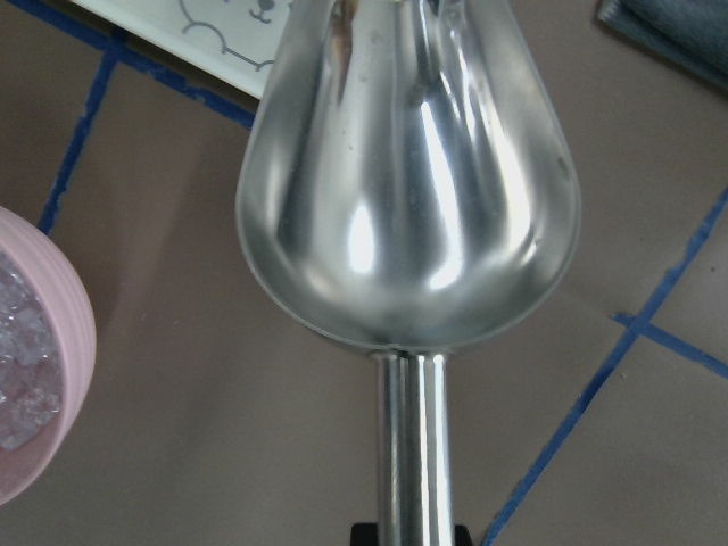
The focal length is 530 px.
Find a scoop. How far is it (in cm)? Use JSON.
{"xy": [407, 190], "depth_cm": 12.6}
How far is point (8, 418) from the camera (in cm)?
33.7
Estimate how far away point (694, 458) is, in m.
0.397
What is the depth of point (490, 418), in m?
0.391
